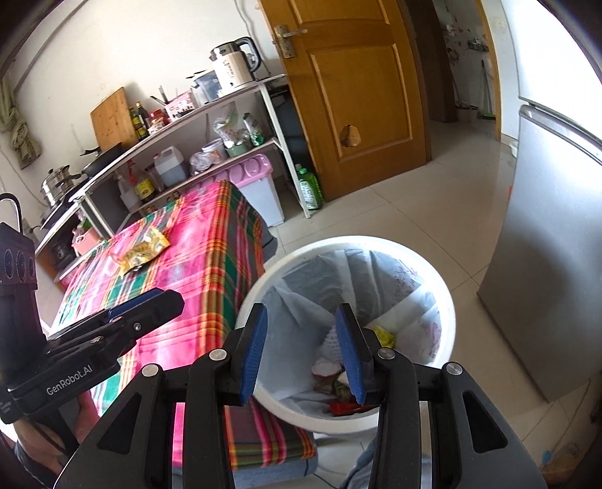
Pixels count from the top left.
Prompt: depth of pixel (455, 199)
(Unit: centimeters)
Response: It's 101.5 cm away.

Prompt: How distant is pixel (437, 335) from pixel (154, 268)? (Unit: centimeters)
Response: Roughly 41.6 cm.

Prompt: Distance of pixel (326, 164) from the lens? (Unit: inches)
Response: Approximately 44.8 in.

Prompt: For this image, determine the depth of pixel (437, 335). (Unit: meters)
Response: Looks like 0.204 m.

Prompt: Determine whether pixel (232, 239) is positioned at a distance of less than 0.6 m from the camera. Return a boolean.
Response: True

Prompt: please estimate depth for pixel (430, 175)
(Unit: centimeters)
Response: Looks like 121.7 cm.

